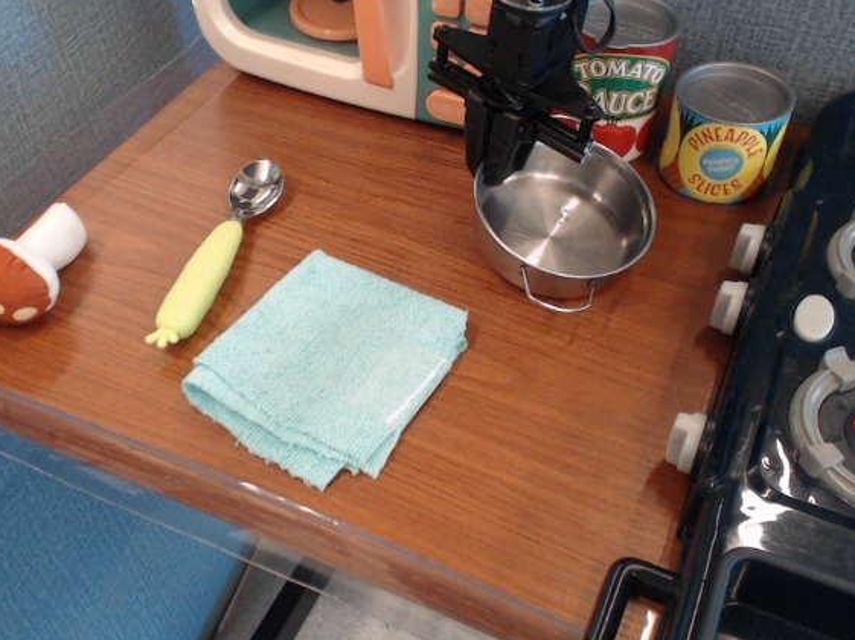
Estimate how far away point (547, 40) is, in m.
0.442
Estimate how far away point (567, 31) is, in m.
0.454
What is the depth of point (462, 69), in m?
0.493
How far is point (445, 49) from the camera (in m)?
0.486
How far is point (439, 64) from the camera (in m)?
0.494
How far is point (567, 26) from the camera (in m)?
0.451
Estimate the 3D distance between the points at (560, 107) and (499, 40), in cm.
4.4
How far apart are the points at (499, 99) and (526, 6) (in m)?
0.065
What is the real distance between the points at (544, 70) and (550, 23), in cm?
2.8
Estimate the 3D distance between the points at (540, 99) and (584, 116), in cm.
2.4
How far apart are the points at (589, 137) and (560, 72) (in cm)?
3.8
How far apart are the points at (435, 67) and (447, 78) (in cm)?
0.9
